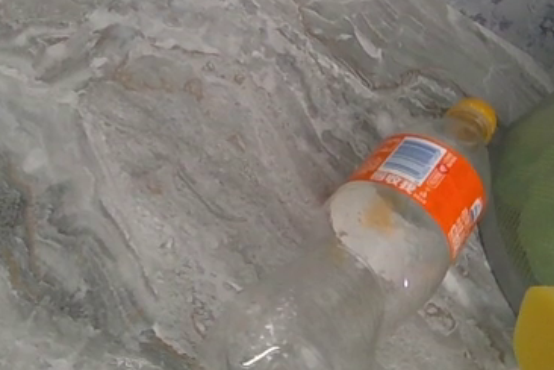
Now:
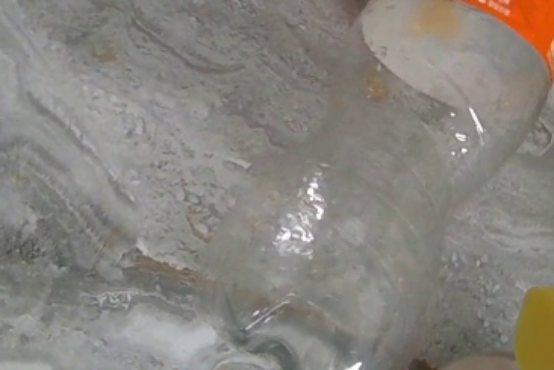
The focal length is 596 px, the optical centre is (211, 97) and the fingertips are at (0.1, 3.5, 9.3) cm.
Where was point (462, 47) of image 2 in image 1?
[396, 218]
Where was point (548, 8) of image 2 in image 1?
[449, 206]
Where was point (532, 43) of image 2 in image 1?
[439, 224]
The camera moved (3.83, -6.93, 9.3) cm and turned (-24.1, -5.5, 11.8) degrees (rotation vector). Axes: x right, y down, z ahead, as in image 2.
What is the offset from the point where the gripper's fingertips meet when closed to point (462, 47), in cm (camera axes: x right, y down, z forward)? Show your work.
In image 1: (396, 218)
Lens distortion: small
With the camera's turn undone = (396, 218) rotated by (24.1, 5.5, -11.8) degrees = (461, -85)
Shift in y = -85 − 47 = -132 px
Pixels from centre = -85 − 97 = -182 px
Depth = (focal length × move down − pixels from centre × move ahead) ÷ shift = (596 × (-6.93) − (-182) × 9.3) ÷ (-132) = (-4130.28 − (-1692.6)) ÷ (-132) = -2437.68 ÷ (-132) = 18.5 cm
Right of the camera = (x − centre x) × depth ÷ focal length = (462 − 211) × 18.5 ÷ 596 = 7.8 cm
Down from the camera = (y − centre y) × depth ÷ focal length = (47 − 97) × 18.5 ÷ 596 = -1.6 cm
Offset = (right, down, depth) − fingertips = (7.8, -1.6, 18.5) − (0.1, 3.5, 9.3) = (7.7, -5.1, 9.2) cm
Would the fingertips close on that exact spot? no
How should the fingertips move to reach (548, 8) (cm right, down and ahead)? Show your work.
In image 1: (449, 206)
Lens distortion: small
With the camera's turn undone = (449, 206) rotated by (24.1, 5.5, -11.8) degrees = (519, -110)
Shift in y = -110 − 8 = -118 px
Pixels from centre = -110 − 97 = -207 px
Depth = (focal length × move down − pixels from centre × move ahead) ÷ shift = (596 × (-6.93) − (-207) × 9.3) ÷ (-118) = (-4130.28 − (-1925.1)) ÷ (-118) = -2205.18 ÷ (-118) = 18.7 cm
Right of the camera = (x − centre x) × depth ÷ focal length = (548 − 211) × 18.7 ÷ 596 = 10.6 cm
Down from the camera = (y − centre y) × depth ÷ focal length = (8 − 97) × 18.7 ÷ 596 = -2.8 cm
Offset = (right, down, depth) − fingertips = (10.6, -2.8, 18.7) − (0.1, 3.5, 9.3) = (10.5, -6.3, 9.4) cm
Would the fingertips close on that exact spot? no
